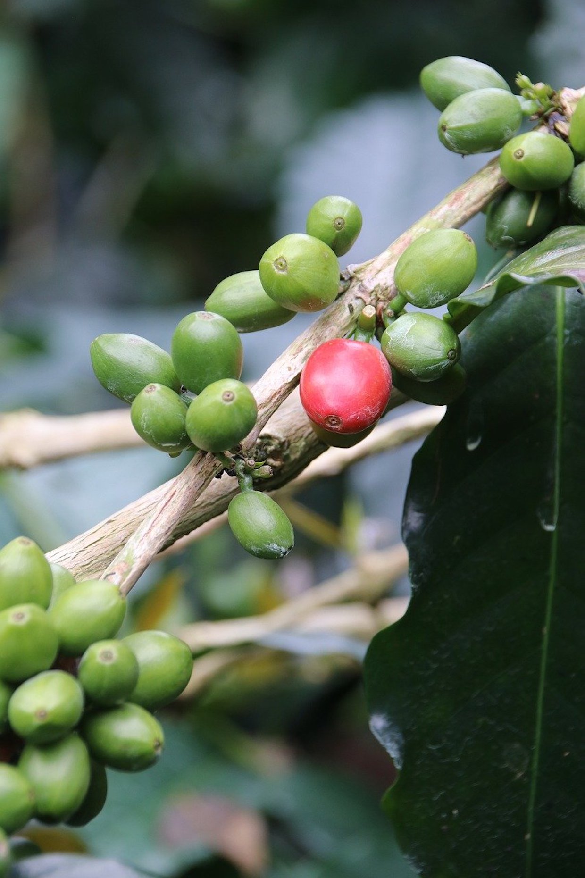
Question: Give the true size of the cluster of green coffee cherries at x=214, y=364 along its longest axis.
Answer: It's about 4.4 cm long.

Question: Please work out how wide the green coffee cherry at x=247, y=303 is.
Answer: About 0.9 cm.

Question: Teleop here, how wide is the red coffee cherry at x=345, y=385 so I can set the jaws?
Answer: It measures about 1.4 cm.

Question: Hey, which is nearer the camera, the leaf midrib at x=552, y=568 or the red coffee cherry at x=345, y=385?
Answer: Closer: the red coffee cherry

